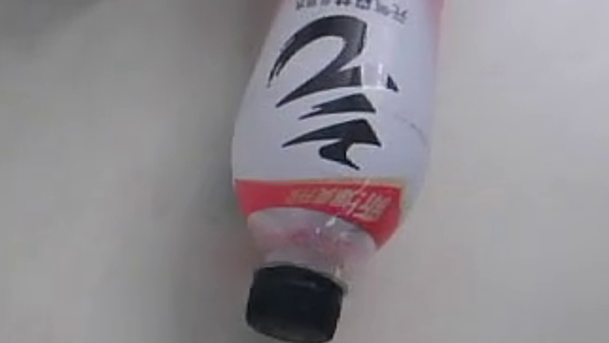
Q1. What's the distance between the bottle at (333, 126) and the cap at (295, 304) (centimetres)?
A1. 5.6 centimetres

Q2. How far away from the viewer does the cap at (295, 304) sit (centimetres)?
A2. 29.3 centimetres

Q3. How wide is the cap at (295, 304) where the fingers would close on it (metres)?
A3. 0.030 metres

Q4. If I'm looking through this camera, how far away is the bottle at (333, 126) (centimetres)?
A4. 28.8 centimetres

